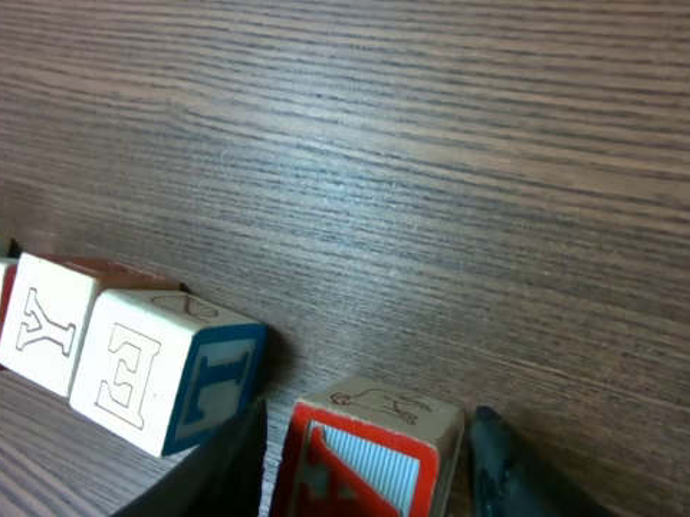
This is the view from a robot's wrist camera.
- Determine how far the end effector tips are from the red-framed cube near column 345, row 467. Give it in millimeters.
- 12 mm
